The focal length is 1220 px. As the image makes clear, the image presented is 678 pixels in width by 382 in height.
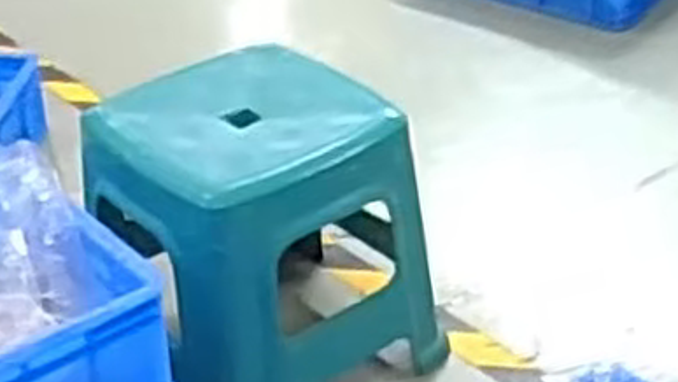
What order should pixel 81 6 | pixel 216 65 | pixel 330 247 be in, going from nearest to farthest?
pixel 216 65 < pixel 330 247 < pixel 81 6

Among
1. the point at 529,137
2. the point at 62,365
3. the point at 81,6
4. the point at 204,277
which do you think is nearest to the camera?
the point at 62,365

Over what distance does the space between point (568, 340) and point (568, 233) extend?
192mm

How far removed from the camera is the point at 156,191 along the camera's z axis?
1045mm

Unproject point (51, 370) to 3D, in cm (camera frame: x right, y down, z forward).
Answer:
(-18.8, 11.8, 81.2)

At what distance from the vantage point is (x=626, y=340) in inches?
49.61

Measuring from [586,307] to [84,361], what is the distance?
25.40 inches

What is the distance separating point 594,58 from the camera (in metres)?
1.874

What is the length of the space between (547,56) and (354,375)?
2.767 feet

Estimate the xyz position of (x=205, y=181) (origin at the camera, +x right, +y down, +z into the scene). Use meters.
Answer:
(-0.111, -0.008, 1.032)

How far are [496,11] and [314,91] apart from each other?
90.6 cm

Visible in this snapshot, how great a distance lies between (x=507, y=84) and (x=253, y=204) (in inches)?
33.87

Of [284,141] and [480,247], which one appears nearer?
[284,141]

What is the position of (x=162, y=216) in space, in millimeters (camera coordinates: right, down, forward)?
(-150, 22, 1048)

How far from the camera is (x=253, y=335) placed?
1.052 meters

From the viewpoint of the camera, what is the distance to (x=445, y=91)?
1.763 meters

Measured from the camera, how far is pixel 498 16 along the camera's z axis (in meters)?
2.014

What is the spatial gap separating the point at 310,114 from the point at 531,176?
0.478 metres

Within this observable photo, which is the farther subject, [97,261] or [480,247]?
[480,247]

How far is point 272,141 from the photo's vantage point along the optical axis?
3.532ft

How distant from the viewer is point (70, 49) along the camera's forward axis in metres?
2.727

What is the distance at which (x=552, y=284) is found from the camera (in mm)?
1346

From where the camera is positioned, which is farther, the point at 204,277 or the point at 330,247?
the point at 330,247
